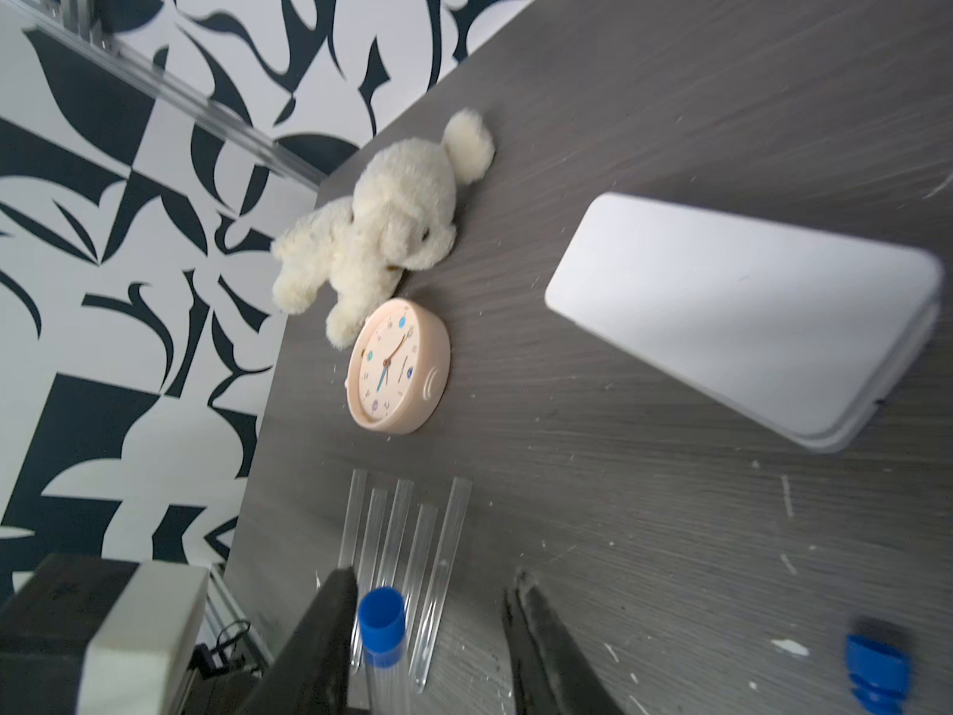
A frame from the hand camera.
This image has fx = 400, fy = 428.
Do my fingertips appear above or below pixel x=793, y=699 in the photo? above
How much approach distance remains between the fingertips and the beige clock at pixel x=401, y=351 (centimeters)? 27.9
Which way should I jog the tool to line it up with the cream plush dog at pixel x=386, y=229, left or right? left
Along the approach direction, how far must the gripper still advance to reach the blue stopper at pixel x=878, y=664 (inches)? 0.8
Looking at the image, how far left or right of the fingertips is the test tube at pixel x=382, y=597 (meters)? left: 0.015
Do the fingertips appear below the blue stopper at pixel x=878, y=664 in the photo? no
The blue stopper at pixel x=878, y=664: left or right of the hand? right
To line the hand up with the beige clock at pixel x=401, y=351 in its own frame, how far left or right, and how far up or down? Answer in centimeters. left: 4.3, then down: 7.4
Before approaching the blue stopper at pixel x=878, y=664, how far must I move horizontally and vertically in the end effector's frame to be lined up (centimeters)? right: 15.4, then down: 6.5
